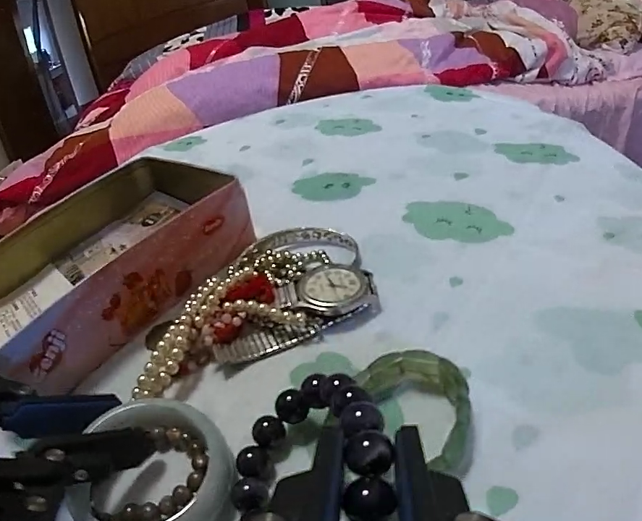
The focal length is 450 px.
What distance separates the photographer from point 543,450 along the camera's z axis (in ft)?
0.442

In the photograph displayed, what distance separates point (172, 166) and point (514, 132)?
0.293 meters

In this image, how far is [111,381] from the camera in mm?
215

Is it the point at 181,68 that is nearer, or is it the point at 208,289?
the point at 208,289

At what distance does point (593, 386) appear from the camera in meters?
0.151

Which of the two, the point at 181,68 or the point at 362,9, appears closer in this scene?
the point at 181,68

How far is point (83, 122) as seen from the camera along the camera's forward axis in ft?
4.069

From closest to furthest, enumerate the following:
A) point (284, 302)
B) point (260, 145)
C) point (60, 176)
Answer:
point (284, 302) → point (260, 145) → point (60, 176)

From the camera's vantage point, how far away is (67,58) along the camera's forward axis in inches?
151.72

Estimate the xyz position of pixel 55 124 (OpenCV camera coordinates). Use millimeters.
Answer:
(-2527, -1379, 3547)

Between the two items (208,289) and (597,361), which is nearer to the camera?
(597,361)

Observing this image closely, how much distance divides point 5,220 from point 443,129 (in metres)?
1.017

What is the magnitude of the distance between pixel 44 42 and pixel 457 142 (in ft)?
15.729

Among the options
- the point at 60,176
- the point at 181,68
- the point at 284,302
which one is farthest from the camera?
the point at 181,68

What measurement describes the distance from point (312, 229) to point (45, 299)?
0.671 ft

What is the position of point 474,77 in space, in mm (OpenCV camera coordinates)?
(370, -475, 1006)

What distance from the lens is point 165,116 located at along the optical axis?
0.903 meters

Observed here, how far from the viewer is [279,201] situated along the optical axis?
338mm

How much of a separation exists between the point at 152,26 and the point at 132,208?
10.365ft

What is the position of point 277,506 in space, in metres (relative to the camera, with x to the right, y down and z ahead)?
(-0.010, 0.053, 0.085)

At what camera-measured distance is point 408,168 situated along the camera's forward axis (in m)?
0.340

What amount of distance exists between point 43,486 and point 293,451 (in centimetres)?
9.8

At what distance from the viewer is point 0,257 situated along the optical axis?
28.4 centimetres
